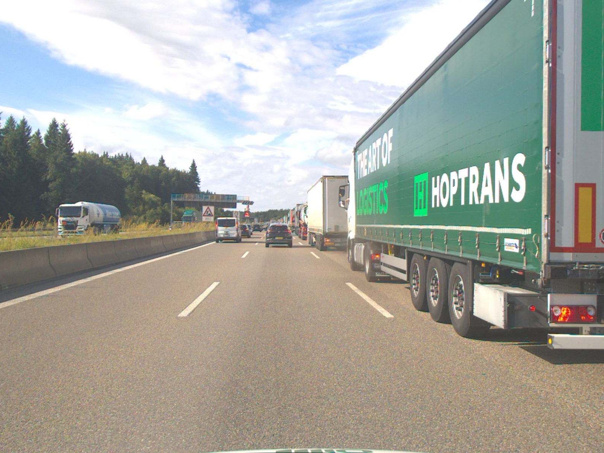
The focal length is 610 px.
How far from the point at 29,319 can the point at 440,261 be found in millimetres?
6749

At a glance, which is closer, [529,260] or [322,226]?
[529,260]

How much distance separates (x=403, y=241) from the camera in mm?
12198

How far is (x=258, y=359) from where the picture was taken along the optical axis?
700cm

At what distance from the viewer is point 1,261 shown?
1431cm

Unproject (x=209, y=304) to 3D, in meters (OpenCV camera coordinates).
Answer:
(-1.78, 1.43, 11.73)

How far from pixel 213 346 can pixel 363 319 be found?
3.09 m

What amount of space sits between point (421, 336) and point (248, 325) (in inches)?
103

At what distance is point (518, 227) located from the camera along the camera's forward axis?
6373mm

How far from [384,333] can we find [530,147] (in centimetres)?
380

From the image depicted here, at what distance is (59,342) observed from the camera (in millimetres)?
8062

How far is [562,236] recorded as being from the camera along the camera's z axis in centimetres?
554

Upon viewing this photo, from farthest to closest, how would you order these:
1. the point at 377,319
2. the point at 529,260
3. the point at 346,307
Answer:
the point at 346,307 > the point at 377,319 > the point at 529,260

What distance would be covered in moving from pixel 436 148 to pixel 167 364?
537 centimetres

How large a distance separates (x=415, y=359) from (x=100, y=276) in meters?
12.8

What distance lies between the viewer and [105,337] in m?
8.36

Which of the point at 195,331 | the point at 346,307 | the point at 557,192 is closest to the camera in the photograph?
the point at 557,192

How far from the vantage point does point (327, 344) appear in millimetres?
7935

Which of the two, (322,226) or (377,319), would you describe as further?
(322,226)

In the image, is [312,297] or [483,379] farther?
[312,297]

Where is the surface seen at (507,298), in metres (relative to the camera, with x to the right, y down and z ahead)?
(2.29, 0.76, 6.85)

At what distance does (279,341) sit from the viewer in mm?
8162

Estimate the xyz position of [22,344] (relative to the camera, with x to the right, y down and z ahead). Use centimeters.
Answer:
(-361, 145, 781)
